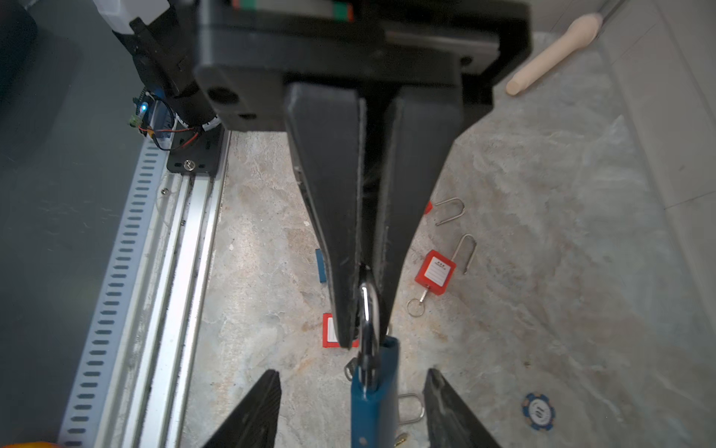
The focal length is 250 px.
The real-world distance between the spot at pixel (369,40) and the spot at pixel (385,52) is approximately 0.005 metres.
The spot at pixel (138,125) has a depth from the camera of 0.362 metres.
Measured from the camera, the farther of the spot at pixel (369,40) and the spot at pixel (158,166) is the spot at pixel (158,166).
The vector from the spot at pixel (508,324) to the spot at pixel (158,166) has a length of 0.558 metres.
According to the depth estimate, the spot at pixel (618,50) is 0.512 metres from the camera.
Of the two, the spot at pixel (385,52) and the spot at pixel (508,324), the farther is the spot at pixel (508,324).
